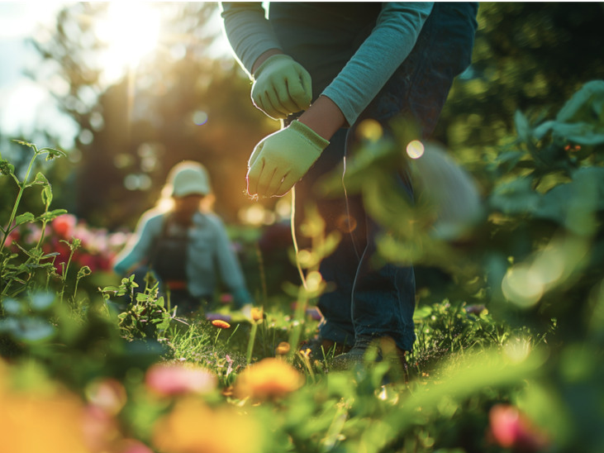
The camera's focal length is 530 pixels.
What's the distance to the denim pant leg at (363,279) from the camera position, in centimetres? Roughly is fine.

Roughly 144 cm.

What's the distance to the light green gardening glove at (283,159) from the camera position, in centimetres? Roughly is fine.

Roughly 120 cm.

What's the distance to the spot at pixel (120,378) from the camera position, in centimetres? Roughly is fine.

Roughly 74 cm.

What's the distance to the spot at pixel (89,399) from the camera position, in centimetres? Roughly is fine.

Roughly 69 cm.

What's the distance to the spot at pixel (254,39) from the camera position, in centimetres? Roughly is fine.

Roughly 159 cm.

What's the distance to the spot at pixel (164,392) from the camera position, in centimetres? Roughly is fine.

Roughly 70 cm.

